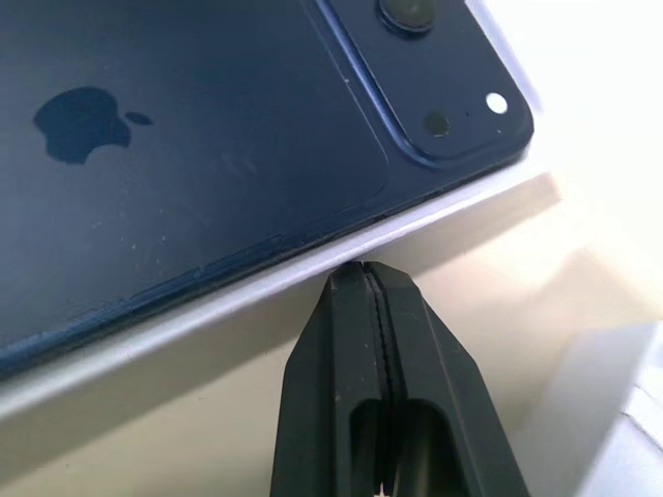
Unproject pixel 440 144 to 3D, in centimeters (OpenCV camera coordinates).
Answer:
(2.8, -2.5, 10.0)

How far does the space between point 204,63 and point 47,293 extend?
0.188ft

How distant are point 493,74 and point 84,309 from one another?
0.11 meters

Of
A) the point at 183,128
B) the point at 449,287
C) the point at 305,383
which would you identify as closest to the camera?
the point at 305,383

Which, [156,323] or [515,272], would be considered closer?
[156,323]

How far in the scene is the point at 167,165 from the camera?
8.3 centimetres

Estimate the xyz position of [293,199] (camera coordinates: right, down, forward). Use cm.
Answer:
(-0.7, -1.0, 8.7)

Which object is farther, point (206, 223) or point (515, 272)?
point (515, 272)

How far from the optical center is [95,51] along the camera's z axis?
0.09 meters

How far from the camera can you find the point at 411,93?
0.10 metres

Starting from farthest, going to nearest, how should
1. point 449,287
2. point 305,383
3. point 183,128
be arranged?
point 449,287 > point 183,128 > point 305,383

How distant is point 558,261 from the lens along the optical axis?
0.14 metres

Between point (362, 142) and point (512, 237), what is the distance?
71 mm

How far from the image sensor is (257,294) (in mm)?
87

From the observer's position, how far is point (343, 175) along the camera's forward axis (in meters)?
0.09

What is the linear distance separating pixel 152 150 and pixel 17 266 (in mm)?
33

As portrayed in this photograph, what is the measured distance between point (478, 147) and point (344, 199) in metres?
0.04

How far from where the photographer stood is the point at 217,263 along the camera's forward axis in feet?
0.26

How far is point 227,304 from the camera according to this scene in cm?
8.5

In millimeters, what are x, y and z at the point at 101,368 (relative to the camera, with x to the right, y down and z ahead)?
(-43, 23, 78)

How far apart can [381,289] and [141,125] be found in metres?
0.06

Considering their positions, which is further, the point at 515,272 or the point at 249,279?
the point at 515,272

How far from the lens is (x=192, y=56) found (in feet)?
0.30
